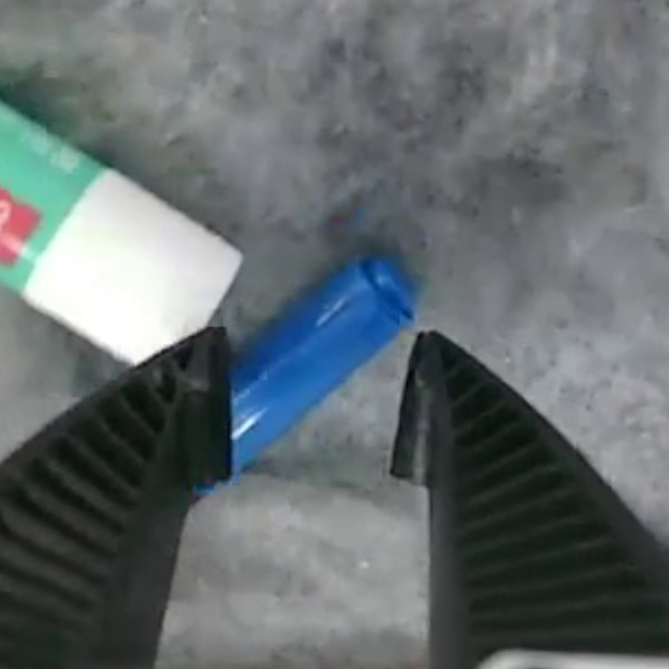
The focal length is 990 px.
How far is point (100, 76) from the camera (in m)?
0.13
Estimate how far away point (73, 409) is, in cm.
10.8
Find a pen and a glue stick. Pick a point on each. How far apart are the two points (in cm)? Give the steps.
Pen: pixel (330, 330), depth ≈ 12.7 cm
Glue stick: pixel (43, 228), depth ≈ 12.4 cm
Difference in the image plane ≈ 3.8 cm
Depth difference = 12.7 - 12.4 = 0.3 cm
Total distance = √(difference in the image plane² + depth difference²) = √(3.8² + 0.3²) = 3.8 cm
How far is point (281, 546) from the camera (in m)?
0.15
